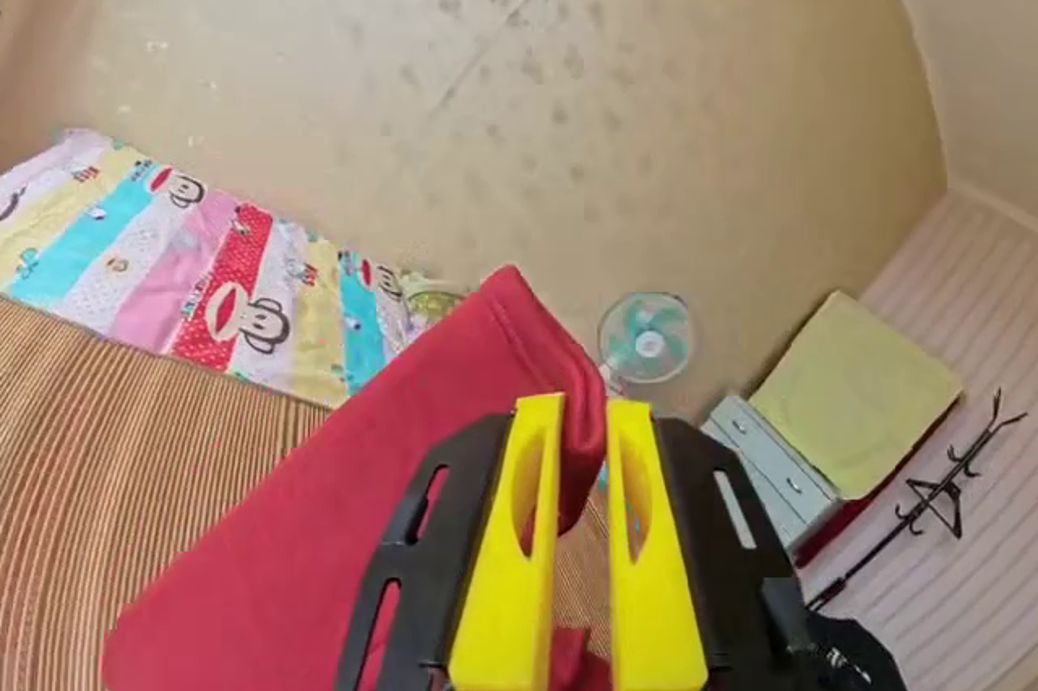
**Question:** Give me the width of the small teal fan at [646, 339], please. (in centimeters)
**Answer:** 39.5 centimeters

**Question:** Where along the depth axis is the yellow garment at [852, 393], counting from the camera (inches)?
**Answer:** 100.2 inches

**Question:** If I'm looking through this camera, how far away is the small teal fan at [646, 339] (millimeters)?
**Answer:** 1897 millimeters

